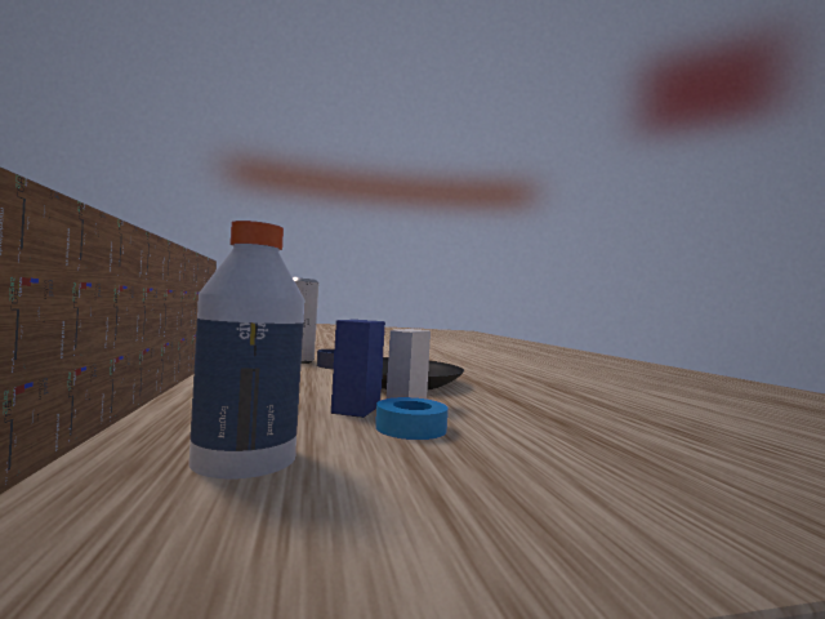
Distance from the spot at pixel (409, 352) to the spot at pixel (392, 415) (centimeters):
9.4
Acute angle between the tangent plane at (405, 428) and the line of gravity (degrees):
0
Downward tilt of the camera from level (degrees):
0
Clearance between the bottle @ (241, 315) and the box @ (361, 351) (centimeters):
8.8
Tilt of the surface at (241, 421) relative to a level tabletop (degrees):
90
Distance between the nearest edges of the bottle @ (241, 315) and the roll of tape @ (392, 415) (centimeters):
7.3
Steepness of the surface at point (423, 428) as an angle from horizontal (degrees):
90
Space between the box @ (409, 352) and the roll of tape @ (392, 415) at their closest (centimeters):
3.0
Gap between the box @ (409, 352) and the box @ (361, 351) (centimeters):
0.5
